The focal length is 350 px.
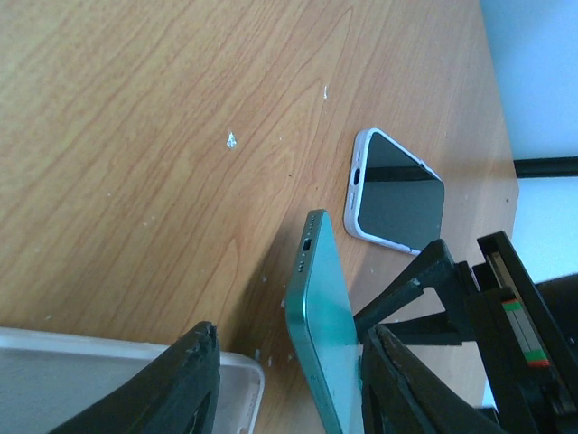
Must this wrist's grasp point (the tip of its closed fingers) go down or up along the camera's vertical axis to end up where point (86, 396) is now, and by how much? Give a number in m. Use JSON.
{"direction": "down", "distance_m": 0.028}

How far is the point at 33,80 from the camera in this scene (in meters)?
0.106

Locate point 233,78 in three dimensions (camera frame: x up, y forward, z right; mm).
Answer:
(63, 163, -25)

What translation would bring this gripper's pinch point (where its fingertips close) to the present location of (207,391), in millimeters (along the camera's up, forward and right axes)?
(-8, -14, -20)

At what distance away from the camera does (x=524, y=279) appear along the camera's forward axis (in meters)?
0.146

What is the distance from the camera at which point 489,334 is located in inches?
5.22

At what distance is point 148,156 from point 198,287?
58 millimetres

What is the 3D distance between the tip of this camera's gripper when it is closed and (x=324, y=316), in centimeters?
5.1

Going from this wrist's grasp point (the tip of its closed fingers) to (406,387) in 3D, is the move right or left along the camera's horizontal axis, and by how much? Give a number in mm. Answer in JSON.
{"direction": "right", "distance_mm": 19}

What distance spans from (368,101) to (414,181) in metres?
0.077

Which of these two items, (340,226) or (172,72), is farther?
(340,226)

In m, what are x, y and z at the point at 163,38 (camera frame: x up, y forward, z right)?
(0.069, 0.136, -0.049)

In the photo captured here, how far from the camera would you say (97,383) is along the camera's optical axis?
0.394ft

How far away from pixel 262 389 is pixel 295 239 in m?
0.078

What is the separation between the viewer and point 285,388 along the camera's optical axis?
198mm

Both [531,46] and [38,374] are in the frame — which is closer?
[38,374]

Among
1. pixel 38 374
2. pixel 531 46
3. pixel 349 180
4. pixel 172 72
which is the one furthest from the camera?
pixel 531 46

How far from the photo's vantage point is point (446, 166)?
382mm

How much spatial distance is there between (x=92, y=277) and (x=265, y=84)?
0.386ft

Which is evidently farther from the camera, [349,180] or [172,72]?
[349,180]

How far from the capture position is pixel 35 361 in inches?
4.21

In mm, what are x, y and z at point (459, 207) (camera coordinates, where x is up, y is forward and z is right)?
(9, 420, 204)

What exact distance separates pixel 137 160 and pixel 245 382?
11.2 cm

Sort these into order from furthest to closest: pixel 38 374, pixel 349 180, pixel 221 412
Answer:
pixel 349 180 → pixel 221 412 → pixel 38 374

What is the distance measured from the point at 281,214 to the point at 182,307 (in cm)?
7.1

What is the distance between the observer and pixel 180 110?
0.143 m

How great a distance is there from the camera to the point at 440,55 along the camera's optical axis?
355 millimetres
